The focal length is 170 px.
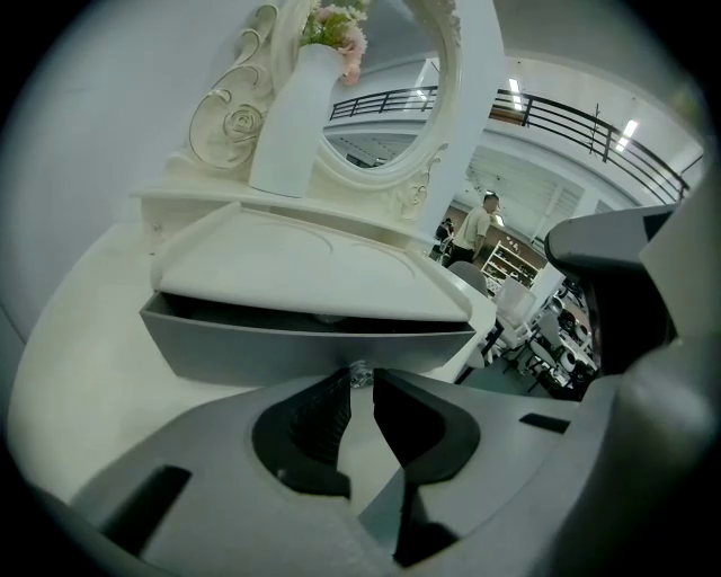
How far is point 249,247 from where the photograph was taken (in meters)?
0.109

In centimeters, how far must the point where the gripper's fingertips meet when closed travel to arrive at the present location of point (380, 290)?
5.4

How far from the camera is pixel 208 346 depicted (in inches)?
3.03

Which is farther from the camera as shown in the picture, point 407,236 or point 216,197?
point 407,236

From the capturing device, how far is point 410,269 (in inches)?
7.83

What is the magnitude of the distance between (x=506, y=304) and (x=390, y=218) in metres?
2.008

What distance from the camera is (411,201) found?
0.520 metres

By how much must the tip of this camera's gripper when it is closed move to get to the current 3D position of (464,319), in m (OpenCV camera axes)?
(0.096, -0.020, 0.041)

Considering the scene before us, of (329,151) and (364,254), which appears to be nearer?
(364,254)

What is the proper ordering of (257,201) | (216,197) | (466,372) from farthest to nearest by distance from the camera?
1. (466,372)
2. (257,201)
3. (216,197)

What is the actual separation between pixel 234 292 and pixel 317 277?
2.03 inches

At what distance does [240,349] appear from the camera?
0.277ft

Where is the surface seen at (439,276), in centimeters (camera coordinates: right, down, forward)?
(9.6, -1.1, 19.2)

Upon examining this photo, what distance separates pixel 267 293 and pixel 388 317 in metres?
0.082

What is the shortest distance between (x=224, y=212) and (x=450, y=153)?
0.717 m

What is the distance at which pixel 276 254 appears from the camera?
0.123m

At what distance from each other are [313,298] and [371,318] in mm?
47

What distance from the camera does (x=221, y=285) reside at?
7.2cm

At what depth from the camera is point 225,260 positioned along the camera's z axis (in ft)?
0.283

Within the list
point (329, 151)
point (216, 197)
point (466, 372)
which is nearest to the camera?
point (216, 197)

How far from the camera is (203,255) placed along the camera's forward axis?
0.081 m

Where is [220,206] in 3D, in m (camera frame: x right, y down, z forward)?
(-0.162, -0.092, 0.154)

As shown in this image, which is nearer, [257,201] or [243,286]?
[243,286]

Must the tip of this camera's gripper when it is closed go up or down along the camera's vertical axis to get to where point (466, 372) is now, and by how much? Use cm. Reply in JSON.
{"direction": "down", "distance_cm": 48.0}

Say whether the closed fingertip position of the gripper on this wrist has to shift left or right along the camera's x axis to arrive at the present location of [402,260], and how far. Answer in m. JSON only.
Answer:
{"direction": "right", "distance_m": 0.049}

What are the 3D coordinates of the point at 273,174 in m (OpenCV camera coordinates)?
(-0.124, -0.161, 0.203)
